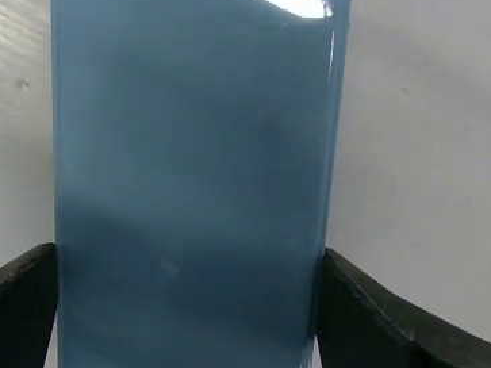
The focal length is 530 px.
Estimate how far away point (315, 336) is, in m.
0.141
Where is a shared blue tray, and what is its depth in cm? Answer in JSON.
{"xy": [200, 12], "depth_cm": 12.4}
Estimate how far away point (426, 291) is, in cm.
26.0
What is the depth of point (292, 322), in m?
0.137
